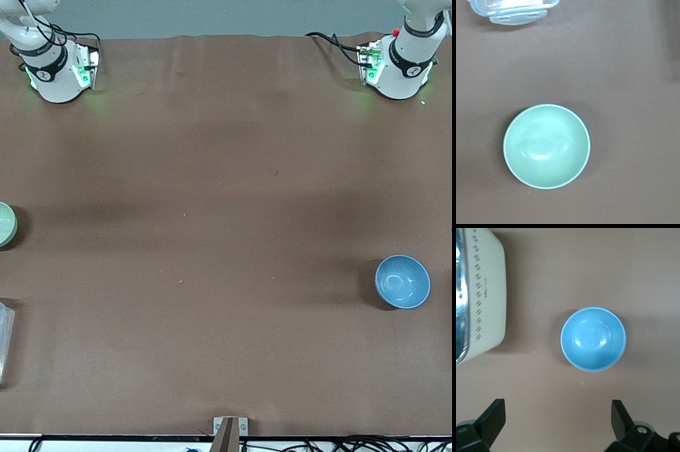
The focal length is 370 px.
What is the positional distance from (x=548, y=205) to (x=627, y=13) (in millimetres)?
349

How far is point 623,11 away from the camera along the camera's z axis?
2.031 feet

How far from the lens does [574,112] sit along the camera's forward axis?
0.632 m

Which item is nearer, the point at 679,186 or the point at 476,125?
the point at 476,125

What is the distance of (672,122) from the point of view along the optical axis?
660 mm

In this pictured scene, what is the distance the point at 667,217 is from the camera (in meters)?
0.682

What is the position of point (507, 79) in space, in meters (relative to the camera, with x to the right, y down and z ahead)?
(-0.101, -0.054, 0.605)

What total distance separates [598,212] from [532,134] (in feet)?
0.594

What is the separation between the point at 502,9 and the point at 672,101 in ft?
1.066

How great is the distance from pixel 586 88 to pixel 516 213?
24.7cm

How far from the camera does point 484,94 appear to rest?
23.67 inches

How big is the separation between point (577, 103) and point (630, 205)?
0.667 ft

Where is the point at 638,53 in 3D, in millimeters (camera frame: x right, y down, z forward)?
(114, -97, 635)

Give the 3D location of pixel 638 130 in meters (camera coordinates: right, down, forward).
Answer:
(0.117, 0.030, 0.655)

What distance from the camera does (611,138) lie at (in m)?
0.648

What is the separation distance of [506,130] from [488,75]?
9.6 centimetres

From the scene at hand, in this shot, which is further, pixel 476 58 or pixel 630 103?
pixel 630 103

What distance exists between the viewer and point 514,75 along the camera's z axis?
606mm

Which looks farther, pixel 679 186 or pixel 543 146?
pixel 679 186

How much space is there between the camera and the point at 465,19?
577 mm

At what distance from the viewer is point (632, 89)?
0.643m
